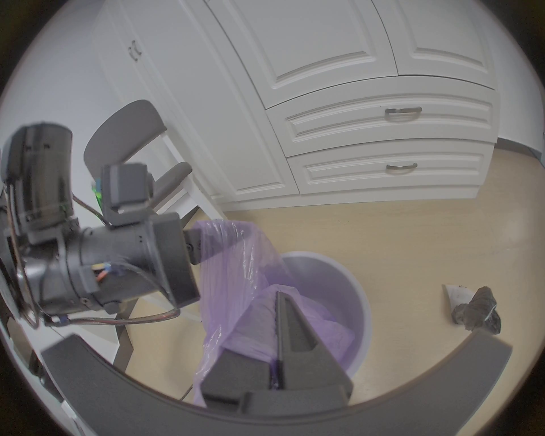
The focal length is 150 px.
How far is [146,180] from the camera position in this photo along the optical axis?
0.083 m

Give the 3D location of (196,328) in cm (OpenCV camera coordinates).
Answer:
(-30.4, 44.0, 46.2)

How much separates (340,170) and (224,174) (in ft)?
1.753

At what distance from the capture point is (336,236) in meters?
0.514

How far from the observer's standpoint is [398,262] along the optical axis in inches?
13.65

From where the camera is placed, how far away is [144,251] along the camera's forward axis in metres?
0.071

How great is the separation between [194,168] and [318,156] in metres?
0.644

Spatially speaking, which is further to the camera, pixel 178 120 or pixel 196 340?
pixel 178 120

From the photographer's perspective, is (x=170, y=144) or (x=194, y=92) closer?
(x=194, y=92)

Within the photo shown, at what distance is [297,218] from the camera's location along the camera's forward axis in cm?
66.4

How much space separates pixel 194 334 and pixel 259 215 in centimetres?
64.0

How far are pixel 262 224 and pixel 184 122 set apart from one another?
0.608 m

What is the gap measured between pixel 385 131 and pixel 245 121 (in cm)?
45.3

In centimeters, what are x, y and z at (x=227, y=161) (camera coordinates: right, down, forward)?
(-20.5, -25.9, 63.0)

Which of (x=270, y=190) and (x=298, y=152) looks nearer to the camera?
(x=298, y=152)

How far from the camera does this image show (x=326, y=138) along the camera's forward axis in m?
0.414

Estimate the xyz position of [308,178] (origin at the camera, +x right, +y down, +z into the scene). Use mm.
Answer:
(141, -159, 562)

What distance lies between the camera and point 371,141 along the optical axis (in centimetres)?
36.2

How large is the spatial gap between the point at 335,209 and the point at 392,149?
32.3 centimetres

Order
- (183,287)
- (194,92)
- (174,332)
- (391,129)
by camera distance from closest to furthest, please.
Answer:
(183,287)
(391,129)
(194,92)
(174,332)

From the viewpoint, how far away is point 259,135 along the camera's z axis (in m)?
0.486

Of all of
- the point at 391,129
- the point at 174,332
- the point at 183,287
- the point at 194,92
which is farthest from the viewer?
the point at 174,332

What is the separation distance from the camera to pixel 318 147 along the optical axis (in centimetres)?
44.6
